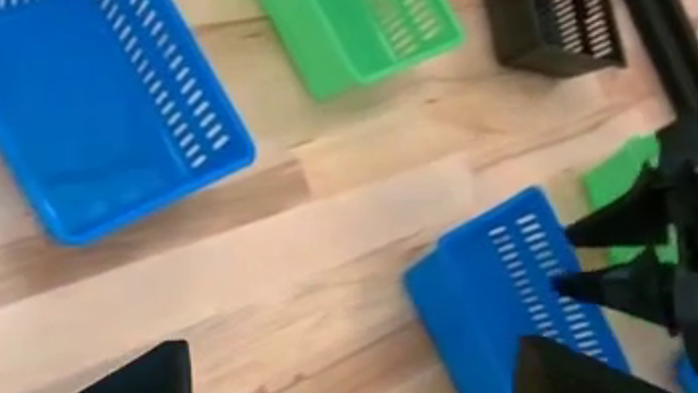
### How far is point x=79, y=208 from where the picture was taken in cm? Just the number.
34.1

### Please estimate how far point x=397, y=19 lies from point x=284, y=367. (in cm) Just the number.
27.4

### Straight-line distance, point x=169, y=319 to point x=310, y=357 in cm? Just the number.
9.2

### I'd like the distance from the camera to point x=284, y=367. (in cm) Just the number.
38.0

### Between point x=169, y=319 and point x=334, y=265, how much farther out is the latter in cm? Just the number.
7.5

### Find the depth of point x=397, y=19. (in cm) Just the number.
50.4

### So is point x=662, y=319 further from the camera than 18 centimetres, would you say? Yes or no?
Yes

